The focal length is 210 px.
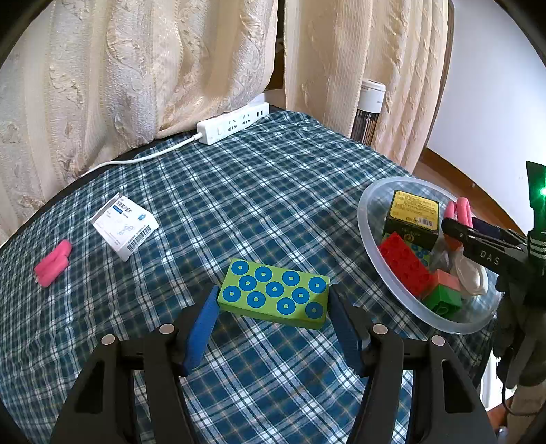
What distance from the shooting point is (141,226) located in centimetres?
20.8

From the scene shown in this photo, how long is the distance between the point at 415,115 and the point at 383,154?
12.60 inches

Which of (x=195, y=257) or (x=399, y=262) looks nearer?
(x=399, y=262)

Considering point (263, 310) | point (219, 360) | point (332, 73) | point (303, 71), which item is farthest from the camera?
point (303, 71)

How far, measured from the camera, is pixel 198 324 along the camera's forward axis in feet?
0.266

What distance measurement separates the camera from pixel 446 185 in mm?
1684

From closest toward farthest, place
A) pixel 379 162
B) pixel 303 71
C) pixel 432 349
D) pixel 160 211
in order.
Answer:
pixel 432 349 < pixel 160 211 < pixel 379 162 < pixel 303 71

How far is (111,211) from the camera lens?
224 mm

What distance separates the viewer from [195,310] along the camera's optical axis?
0.088 metres

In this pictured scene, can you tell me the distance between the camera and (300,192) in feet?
0.895

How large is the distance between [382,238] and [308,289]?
158 mm

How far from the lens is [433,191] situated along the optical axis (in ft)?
0.847

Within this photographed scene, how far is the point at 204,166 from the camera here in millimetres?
321

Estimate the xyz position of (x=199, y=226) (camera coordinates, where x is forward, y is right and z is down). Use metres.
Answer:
(0.234, -0.085, 0.004)

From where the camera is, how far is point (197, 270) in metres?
0.195

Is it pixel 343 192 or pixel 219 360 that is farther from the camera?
pixel 343 192

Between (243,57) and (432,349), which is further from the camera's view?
(243,57)

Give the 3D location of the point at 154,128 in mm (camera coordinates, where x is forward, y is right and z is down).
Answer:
(346, -233, -188)

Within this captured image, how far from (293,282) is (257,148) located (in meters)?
0.297

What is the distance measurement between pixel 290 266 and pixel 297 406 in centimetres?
12.9

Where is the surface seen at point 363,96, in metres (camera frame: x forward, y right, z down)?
(0.504, 0.264, -0.371)

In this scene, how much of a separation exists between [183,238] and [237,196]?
0.088m

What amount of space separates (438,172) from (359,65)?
224.2 cm
